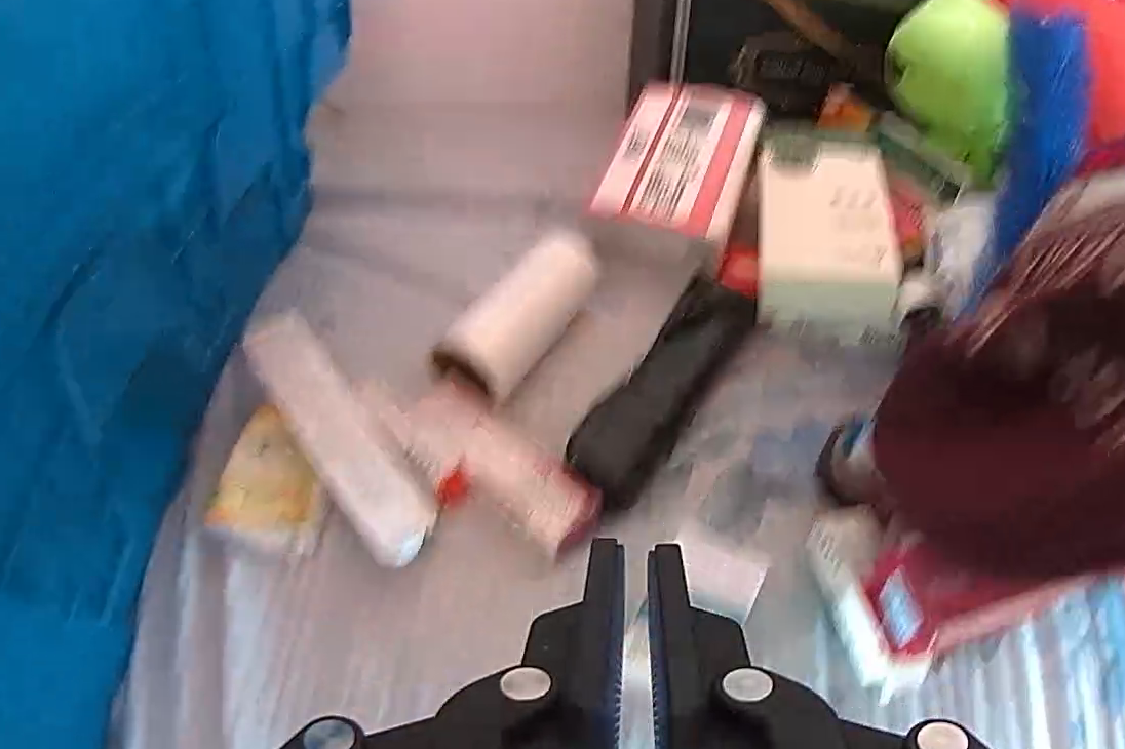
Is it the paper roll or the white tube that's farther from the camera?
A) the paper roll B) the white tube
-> A
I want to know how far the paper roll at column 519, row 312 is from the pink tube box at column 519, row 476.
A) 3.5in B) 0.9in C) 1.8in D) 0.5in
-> A
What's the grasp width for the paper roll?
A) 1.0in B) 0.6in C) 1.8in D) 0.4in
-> C
